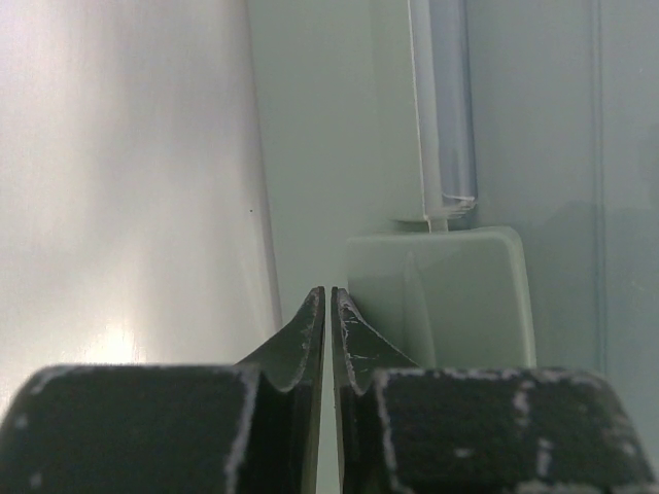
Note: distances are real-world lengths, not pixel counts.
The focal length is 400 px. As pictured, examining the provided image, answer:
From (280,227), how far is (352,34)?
91 millimetres

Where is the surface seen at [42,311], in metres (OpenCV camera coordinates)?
(-0.103, 0.022, 0.142)

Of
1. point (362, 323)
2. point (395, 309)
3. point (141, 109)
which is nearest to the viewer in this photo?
point (362, 323)

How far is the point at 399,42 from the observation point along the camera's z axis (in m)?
0.131

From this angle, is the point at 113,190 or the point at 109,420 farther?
the point at 113,190

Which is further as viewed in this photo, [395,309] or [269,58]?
[269,58]

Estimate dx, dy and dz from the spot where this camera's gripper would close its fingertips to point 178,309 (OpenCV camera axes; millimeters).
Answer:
(-66, 8, 27)

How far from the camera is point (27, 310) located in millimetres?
138

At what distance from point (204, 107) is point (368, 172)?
8.6 cm

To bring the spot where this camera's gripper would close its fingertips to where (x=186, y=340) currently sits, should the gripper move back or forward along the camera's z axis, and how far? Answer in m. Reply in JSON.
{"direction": "forward", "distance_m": 0.029}

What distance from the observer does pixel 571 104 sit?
0.119 meters

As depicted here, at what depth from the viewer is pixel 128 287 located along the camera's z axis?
162mm

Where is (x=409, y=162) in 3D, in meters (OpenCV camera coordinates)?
(0.026, -0.030, 0.135)

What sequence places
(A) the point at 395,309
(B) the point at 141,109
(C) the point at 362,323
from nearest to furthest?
(C) the point at 362,323 → (A) the point at 395,309 → (B) the point at 141,109

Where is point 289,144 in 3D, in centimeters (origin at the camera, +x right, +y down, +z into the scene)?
(-2.0, -4.9, 18.8)

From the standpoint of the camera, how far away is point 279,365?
0.262 feet

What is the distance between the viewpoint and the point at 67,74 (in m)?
0.146

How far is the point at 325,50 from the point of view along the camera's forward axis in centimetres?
16.5

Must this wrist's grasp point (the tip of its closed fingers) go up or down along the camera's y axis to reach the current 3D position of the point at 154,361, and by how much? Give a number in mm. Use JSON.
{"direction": "down", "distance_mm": 30}

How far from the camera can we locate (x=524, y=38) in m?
0.121

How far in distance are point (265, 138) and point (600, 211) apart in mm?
145

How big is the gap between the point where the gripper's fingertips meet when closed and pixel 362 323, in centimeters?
4.3

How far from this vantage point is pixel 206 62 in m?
0.183

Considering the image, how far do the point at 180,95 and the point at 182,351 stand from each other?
0.371 ft

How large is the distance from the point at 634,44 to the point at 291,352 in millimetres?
122

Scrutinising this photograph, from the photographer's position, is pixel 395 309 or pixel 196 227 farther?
pixel 196 227

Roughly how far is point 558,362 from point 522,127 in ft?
0.255
